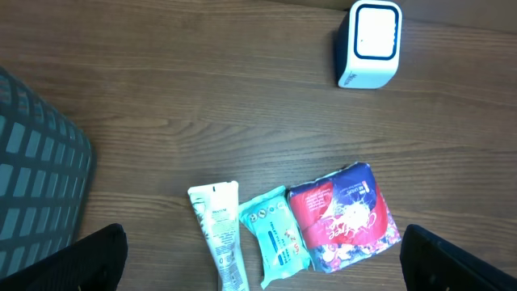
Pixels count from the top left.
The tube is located 299 millimetres from the end effector's fingertips.
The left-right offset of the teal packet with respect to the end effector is 10 millimetres right.
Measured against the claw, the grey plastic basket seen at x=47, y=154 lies left.
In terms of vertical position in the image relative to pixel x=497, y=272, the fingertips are further up.
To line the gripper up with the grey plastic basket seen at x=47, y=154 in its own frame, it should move 218 millimetres left and 53 millimetres down.
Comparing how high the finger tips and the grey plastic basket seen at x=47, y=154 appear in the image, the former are lower.
